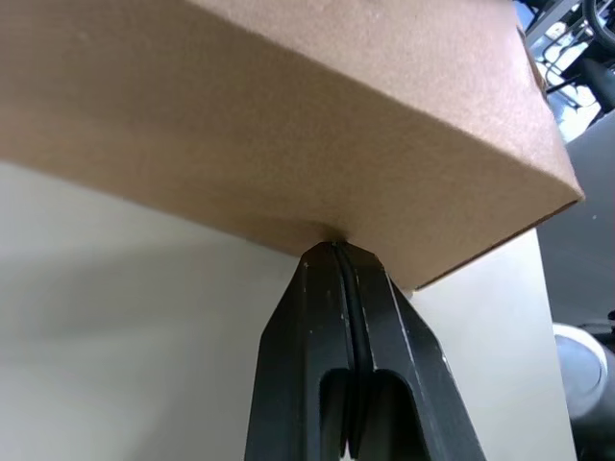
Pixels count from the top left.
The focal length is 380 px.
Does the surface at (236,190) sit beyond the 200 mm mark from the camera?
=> no
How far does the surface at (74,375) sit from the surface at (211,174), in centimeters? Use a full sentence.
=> Measured point to point, the surface at (211,174) and the surface at (74,375) are 5.0 cm apart.
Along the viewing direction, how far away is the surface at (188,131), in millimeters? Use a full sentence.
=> From the lens, the surface at (188,131) is about 66 mm away.
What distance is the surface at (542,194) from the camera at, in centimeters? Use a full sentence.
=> In camera coordinates, the surface at (542,194) has a depth of 7.1 cm.
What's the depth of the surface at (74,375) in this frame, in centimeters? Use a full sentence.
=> The z-distance from the camera to the surface at (74,375) is 7.6 cm.
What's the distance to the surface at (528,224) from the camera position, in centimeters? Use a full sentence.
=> Along the camera's viewing axis, the surface at (528,224) is 7.8 cm out.
